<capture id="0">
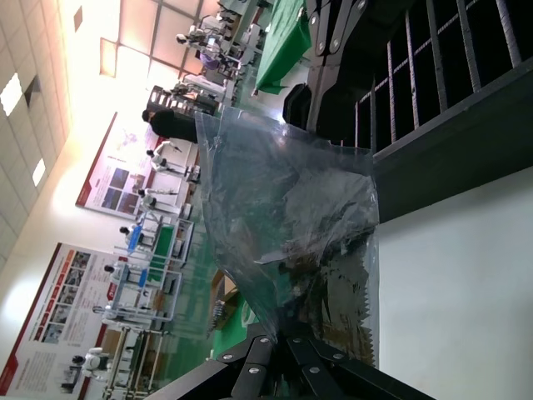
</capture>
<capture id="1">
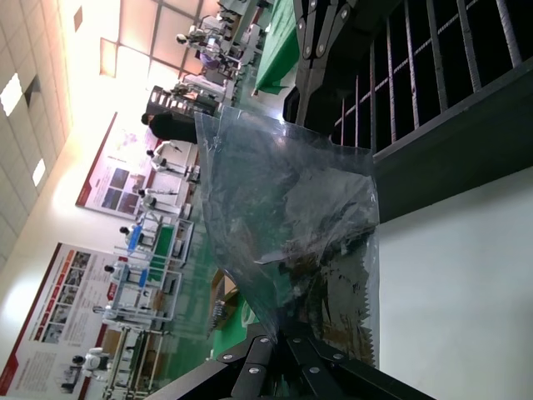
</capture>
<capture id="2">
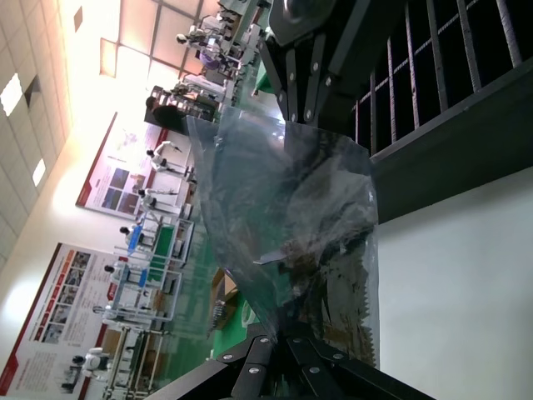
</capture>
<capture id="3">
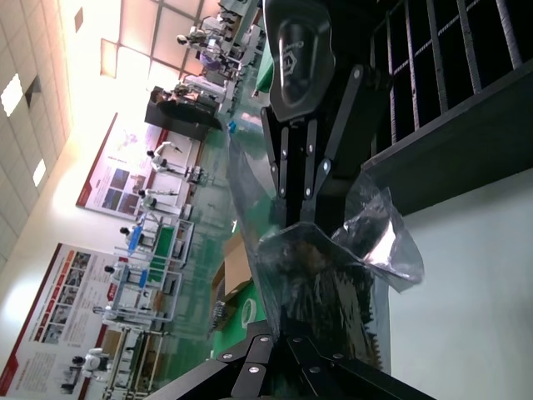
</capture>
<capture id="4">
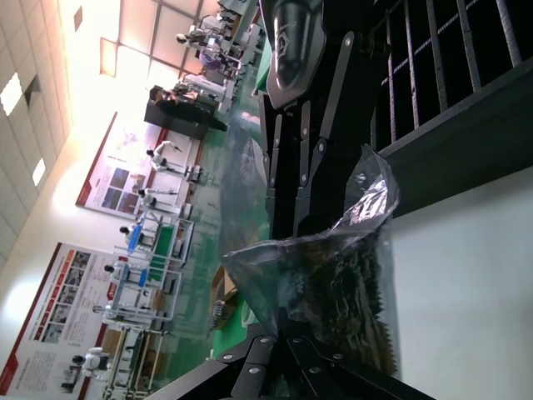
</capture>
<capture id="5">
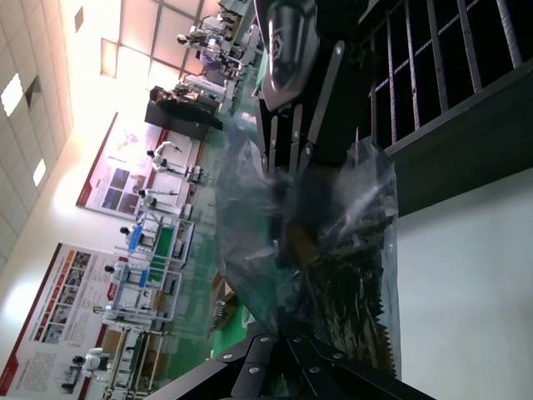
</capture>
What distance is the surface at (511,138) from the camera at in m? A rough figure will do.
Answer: 0.4 m
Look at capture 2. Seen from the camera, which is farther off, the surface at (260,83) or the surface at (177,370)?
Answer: The surface at (177,370)
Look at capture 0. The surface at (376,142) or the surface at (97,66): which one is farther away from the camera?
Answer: The surface at (97,66)
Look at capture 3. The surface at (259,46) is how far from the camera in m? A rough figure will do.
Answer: 6.0 m
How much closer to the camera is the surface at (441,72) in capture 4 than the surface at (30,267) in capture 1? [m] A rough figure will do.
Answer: 6.3 m
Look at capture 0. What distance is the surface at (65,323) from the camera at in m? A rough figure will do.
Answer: 6.6 m
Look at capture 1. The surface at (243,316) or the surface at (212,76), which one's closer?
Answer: The surface at (243,316)
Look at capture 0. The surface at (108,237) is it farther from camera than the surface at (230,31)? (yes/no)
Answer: Yes
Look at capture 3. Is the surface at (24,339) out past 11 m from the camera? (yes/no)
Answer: No
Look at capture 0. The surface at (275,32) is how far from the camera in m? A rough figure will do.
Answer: 1.9 m
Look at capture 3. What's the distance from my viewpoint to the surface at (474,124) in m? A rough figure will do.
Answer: 0.3 m
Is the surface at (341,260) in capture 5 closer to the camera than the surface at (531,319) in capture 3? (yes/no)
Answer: Yes
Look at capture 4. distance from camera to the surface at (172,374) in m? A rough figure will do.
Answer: 5.0 m
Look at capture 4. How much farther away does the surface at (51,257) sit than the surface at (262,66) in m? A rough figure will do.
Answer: 4.9 m
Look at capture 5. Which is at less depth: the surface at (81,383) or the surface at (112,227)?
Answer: The surface at (81,383)
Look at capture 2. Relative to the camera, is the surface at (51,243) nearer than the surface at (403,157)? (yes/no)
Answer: No
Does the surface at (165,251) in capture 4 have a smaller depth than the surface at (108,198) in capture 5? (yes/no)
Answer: Yes
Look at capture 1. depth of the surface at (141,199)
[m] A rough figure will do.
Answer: 7.4 m
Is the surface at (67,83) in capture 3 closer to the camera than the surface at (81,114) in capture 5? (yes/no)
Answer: Yes
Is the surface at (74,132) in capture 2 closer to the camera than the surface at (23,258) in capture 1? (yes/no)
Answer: No
